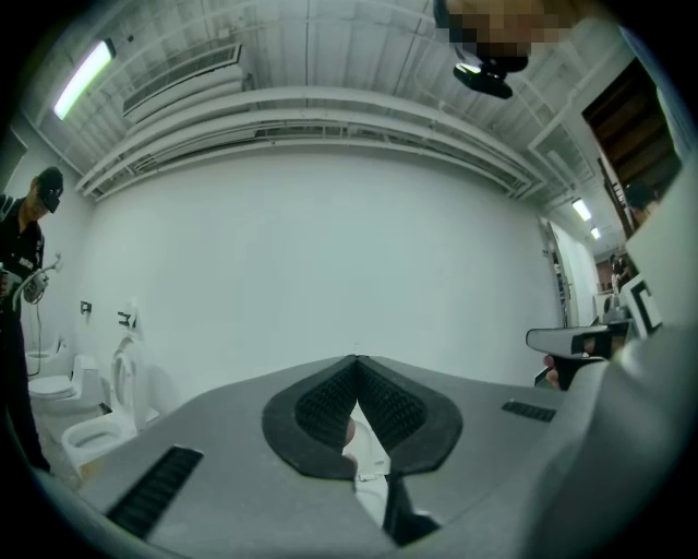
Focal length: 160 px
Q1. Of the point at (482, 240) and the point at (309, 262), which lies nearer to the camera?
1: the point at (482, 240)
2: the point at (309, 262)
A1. 2

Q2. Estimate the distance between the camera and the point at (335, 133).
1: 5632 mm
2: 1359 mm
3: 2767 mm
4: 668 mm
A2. 4

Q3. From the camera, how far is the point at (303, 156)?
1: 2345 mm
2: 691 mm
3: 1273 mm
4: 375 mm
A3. 2

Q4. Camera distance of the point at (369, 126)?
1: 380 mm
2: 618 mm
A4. 2

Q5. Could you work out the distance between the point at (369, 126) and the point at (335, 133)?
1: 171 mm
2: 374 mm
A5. 1

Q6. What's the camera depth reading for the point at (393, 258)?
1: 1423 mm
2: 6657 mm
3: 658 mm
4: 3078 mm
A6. 3

